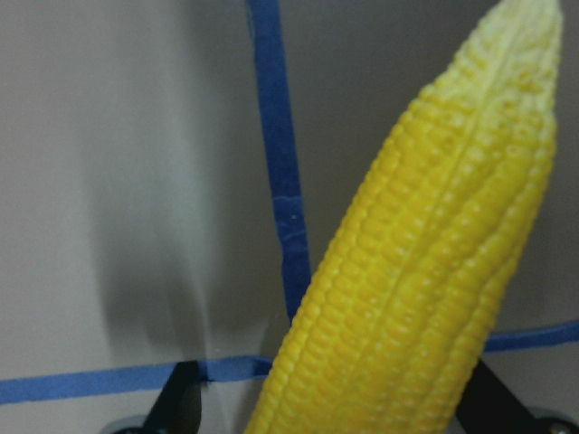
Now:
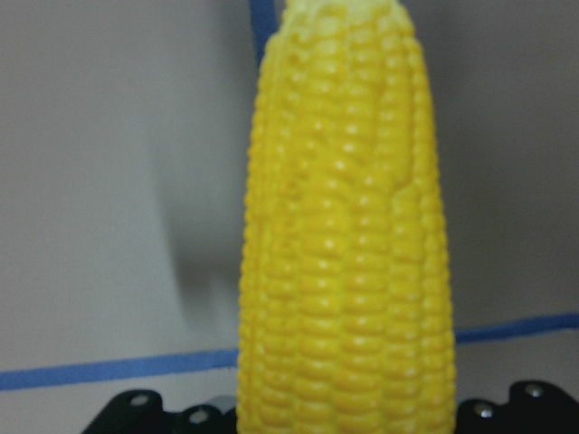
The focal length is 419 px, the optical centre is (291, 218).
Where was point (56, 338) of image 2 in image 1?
[4, 345]
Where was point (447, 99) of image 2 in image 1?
hidden
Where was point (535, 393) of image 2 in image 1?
on the gripper
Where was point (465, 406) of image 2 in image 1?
on the gripper
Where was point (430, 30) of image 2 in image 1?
out of view
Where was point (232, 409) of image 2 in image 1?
on the gripper
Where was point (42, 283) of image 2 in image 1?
out of view
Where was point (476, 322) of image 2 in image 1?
[513, 324]
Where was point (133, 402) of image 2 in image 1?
on the gripper
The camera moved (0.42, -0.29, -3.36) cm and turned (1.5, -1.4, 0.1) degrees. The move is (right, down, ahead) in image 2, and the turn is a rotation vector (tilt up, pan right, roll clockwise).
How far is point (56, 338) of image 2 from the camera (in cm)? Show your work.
Same point in image 1: (4, 345)
Lens distortion: small
Without the rotation = (4, 345) rotated by (-1.5, 1.4, -0.1) degrees = (17, 355)
Shift in x = 17 - 56 = -39 px
Pixels from centre = 17 - 291 = -274 px
Depth = (focal length * move right - pixels from centre * move ahead) / shift = (419 * 0.42 - (-274) * (-3.36)) / (-39) = (175.98 - 920.64) / (-39) = -744.66 / (-39) = 19.1 cm
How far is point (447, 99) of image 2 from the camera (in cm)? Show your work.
Same point in image 1: hidden, so can't triangulate
Depth by eye ≈ 16.6 cm
